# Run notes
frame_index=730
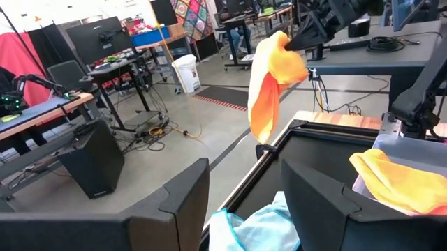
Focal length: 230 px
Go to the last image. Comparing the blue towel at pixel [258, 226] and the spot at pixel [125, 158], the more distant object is the spot at pixel [125, 158].
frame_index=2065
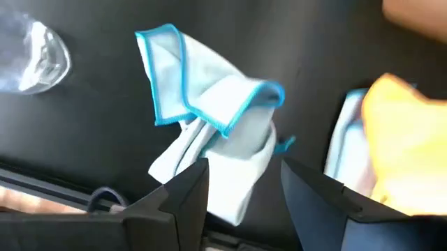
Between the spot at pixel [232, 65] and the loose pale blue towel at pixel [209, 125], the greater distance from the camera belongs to the spot at pixel [232, 65].
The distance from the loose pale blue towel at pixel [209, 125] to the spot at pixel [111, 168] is 0.15 metres.
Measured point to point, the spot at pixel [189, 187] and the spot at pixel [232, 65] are 0.22 metres apart.
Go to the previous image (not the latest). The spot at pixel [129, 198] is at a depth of 2.16 metres.
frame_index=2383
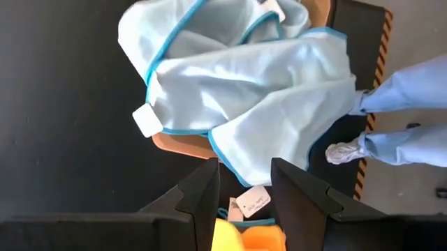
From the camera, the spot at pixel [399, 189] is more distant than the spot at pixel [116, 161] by 0.93 metres.
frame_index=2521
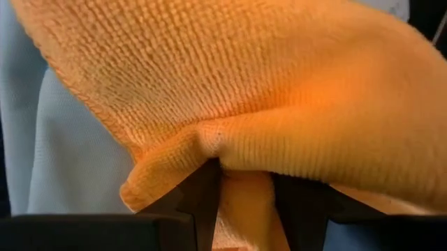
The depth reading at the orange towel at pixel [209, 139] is 0.09 metres.
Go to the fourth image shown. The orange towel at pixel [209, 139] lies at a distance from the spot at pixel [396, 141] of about 0.07 metres.
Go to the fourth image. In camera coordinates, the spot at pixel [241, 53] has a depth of 0.08 metres.
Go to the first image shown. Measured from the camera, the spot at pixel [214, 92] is 4.04 metres away.
